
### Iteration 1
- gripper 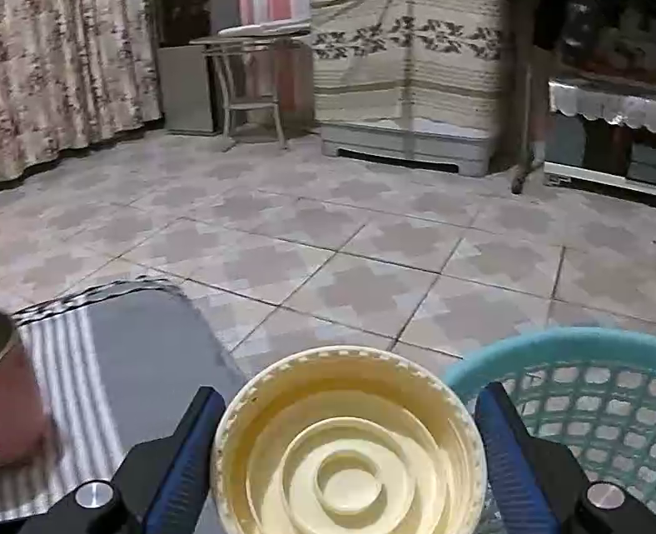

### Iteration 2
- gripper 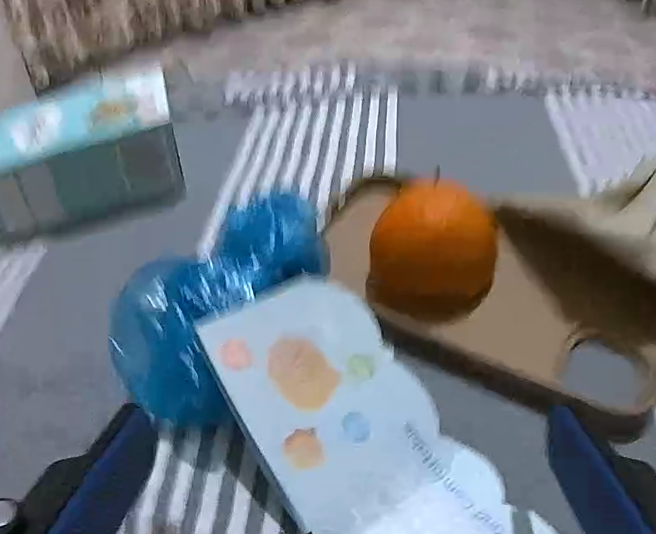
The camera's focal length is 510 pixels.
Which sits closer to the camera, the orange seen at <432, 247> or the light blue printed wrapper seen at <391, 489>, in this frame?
The light blue printed wrapper
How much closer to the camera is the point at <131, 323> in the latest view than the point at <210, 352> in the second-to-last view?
0.19 m
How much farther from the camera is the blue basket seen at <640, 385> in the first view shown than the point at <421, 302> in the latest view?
0.10 m
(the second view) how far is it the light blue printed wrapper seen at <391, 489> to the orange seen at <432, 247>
0.08 m
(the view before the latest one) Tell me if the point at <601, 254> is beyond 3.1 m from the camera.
No
